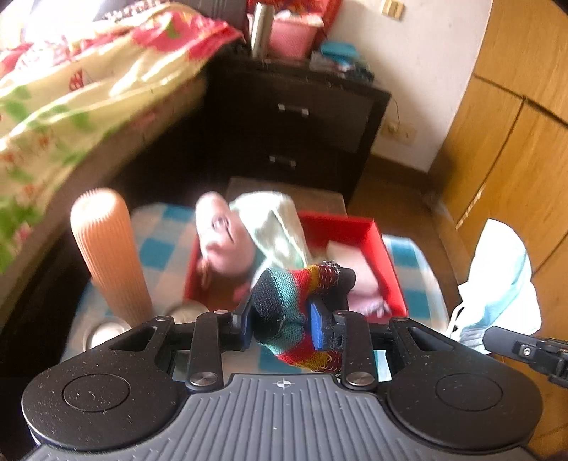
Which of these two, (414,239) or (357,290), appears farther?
(414,239)

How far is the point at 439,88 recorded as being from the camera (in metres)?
0.899

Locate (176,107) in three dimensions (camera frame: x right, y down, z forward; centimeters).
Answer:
(-27.0, -33.3, 56.9)

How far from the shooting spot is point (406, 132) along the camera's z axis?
1.093 metres

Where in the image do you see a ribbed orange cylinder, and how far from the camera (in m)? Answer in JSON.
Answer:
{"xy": [106, 248], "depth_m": 0.194}

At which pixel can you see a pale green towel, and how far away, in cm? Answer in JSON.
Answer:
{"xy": [277, 227], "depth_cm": 34.2}

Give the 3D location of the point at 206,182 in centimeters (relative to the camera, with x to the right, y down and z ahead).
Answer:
(-27.7, -20.6, 90.6)

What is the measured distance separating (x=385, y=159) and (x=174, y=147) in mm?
979

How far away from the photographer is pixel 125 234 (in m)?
0.212

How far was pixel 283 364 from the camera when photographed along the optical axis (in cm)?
31.3

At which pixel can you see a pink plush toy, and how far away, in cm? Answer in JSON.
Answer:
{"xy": [223, 241], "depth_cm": 31.1}

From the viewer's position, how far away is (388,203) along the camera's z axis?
1113 millimetres

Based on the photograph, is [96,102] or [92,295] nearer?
[92,295]

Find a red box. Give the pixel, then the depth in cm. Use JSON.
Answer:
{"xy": [386, 258], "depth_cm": 38.3}

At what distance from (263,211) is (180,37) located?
692mm

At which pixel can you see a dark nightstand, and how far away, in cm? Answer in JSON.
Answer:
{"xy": [294, 120], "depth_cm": 75.2}

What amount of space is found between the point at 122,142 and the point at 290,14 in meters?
0.718

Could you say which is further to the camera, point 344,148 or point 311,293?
point 344,148

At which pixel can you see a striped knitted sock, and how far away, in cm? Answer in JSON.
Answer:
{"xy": [291, 304], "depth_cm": 12.5}

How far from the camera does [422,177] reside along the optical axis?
1.216 metres

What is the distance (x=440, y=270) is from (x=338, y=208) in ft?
1.916

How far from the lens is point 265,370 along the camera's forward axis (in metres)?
0.302

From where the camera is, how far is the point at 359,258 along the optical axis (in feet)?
1.329
